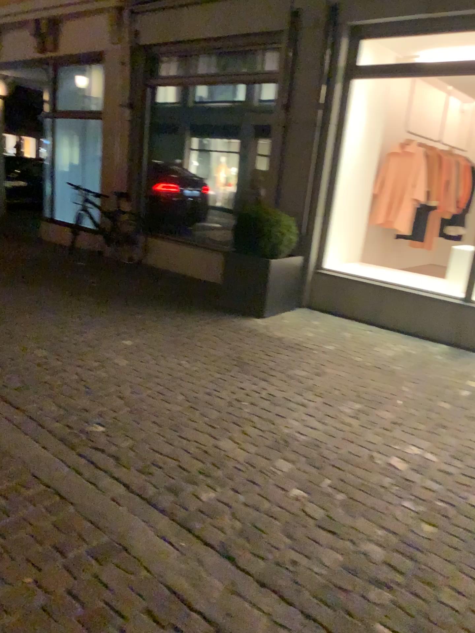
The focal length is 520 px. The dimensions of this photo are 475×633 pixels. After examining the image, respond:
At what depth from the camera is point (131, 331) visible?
4.37 meters

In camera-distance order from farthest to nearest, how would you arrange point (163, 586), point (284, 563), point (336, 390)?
point (336, 390)
point (284, 563)
point (163, 586)

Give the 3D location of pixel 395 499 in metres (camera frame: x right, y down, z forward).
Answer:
(0.72, 0.87, 2.38)

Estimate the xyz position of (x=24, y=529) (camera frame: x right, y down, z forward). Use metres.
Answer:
(-0.80, 0.83, 1.98)

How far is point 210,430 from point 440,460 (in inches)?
48.4

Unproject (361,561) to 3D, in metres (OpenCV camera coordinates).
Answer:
(0.47, 0.95, 1.98)

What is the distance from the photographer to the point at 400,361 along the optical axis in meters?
4.23

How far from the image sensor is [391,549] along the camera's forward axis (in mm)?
2057

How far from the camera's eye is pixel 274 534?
6.88ft

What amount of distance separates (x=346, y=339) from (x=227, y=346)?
116 centimetres

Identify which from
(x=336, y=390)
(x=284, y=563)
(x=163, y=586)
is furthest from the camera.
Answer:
(x=336, y=390)

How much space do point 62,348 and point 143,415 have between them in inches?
47.1

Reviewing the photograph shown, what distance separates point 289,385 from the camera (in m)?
3.56

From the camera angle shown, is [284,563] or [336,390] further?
[336,390]

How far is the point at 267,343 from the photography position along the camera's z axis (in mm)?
4363

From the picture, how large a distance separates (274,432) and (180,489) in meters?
0.74

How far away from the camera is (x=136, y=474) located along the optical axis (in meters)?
2.43

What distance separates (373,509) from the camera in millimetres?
2293

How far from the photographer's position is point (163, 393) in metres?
3.30

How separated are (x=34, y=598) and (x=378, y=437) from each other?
6.31 ft

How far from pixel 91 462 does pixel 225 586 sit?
3.19 feet

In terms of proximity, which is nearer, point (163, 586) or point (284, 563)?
point (163, 586)
